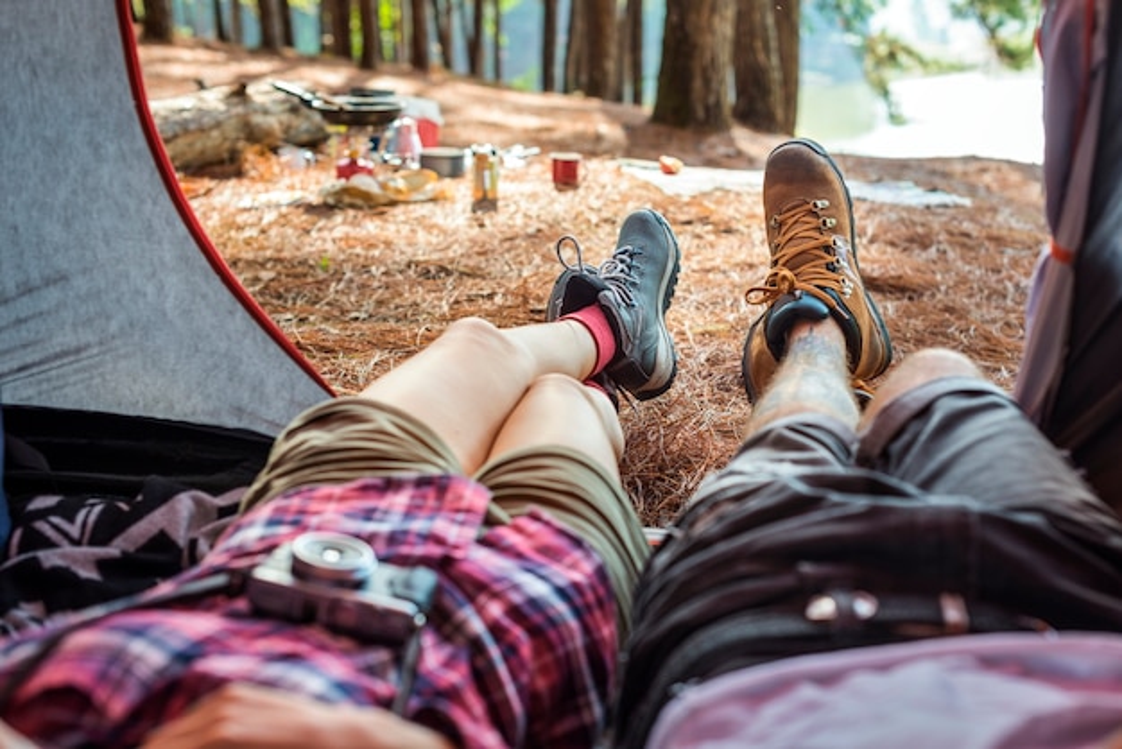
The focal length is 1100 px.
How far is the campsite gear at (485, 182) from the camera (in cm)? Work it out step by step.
Edge pixels: (485, 144), (485, 212)
Real size ≈ 24.0 cm
Apparent size = 212 − 144 = 68 px
Depth = focal length × real size ÷ apparent size = 1100 × 24.0 ÷ 68 = 388.2 cm
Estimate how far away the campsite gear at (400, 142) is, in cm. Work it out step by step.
Edge pixels: (406, 116), (406, 168)
Real size ≈ 20.8 cm
Apparent size = 168 − 116 = 52 px
Depth = focal length × real size ÷ apparent size = 1100 × 20.8 ÷ 52 = 440.0 cm
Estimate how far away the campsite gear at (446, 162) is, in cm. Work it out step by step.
Edge pixels: (419, 162), (466, 162)
Real size ≈ 18.5 cm
Apparent size = 466 − 419 = 47 px
Depth = focal length × real size ÷ apparent size = 1100 × 18.5 ÷ 47 = 433.0 cm
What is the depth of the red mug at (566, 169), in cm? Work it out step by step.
Edge pixels: (566, 153), (566, 189)
Real size ≈ 13.9 cm
Apparent size = 189 − 153 = 36 px
Depth = focal length × real size ÷ apparent size = 1100 × 13.9 ÷ 36 = 424.7 cm
